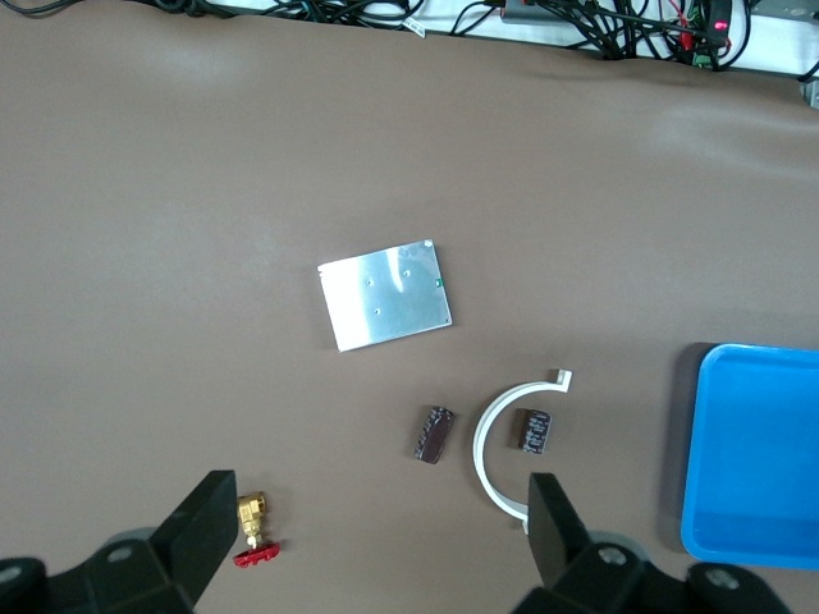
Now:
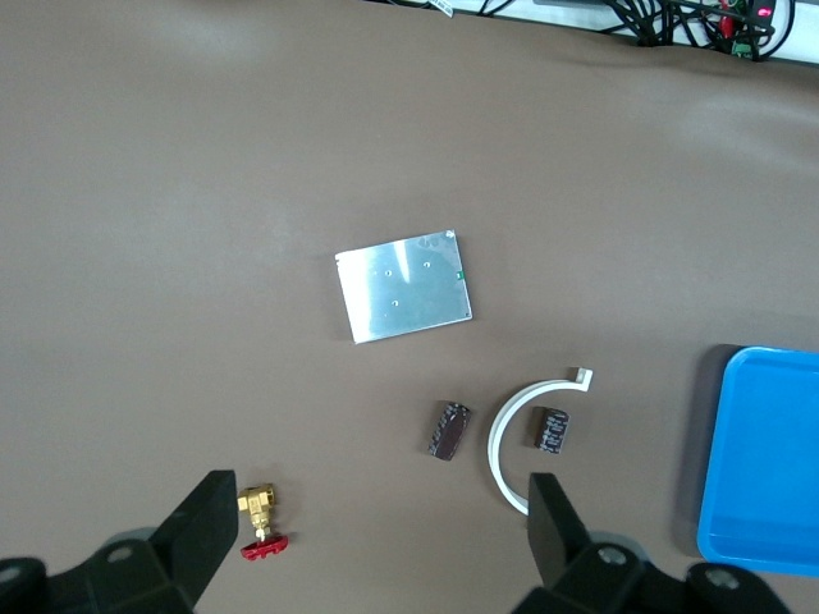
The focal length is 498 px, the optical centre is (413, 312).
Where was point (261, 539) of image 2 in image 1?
[253, 546]
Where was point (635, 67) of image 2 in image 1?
[601, 79]
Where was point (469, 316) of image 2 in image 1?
[449, 322]
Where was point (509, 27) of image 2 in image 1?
[480, 45]
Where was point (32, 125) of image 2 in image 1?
[26, 152]
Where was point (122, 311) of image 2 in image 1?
[114, 327]
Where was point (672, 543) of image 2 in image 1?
[658, 540]
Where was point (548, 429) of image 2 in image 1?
[530, 430]
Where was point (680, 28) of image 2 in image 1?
[642, 42]
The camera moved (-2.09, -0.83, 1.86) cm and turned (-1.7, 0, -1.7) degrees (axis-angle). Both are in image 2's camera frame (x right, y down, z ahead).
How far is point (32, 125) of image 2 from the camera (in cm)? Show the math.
Same point in image 1: (26, 152)
Lens distortion: small
Without the rotation = (26, 152) rotated by (1.7, 0, 1.7) degrees = (27, 124)
Disparity in x = 27 - 32 = -5 px, too small to triangulate
Estimated depth ~ 54.1 cm
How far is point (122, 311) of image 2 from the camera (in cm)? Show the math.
Same point in image 1: (114, 327)
Lens distortion: small
Without the rotation = (114, 327) rotated by (1.7, 0, 1.7) degrees = (114, 303)
Disparity in x = 114 - 122 = -8 px, too small to triangulate
Estimated depth ~ 55.7 cm
